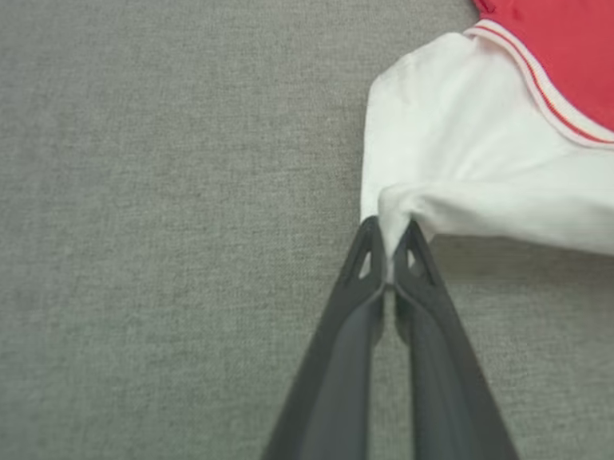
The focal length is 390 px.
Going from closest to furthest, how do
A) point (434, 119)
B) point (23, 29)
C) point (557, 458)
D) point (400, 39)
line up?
1. point (557, 458)
2. point (434, 119)
3. point (400, 39)
4. point (23, 29)

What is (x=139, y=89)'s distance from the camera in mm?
175

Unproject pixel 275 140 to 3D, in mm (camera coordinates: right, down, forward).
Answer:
(-12, -36, 158)

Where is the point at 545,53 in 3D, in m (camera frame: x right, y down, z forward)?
(0.115, -0.086, 0.166)

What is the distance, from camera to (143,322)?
136mm

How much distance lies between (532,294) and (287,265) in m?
0.09

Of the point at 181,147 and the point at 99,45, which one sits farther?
the point at 99,45

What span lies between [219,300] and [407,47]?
140 millimetres

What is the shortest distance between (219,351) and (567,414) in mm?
113

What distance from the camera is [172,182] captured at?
0.507 ft

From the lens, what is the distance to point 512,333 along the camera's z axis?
0.12m

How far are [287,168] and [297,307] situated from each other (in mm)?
53

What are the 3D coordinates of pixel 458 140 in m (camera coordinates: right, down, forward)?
(0.059, -0.035, 0.143)

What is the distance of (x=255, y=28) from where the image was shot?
187 mm

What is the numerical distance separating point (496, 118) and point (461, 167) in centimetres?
3.2

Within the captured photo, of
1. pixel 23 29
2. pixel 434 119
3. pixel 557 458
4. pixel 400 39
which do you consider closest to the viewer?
pixel 557 458

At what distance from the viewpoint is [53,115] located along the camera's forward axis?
17.2cm

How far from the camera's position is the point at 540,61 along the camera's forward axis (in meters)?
0.16

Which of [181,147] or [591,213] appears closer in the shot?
[591,213]

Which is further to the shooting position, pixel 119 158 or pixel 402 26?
pixel 402 26

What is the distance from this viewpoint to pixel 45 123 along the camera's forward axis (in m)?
0.17

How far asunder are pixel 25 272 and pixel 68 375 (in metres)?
0.04

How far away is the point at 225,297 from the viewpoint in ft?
0.45
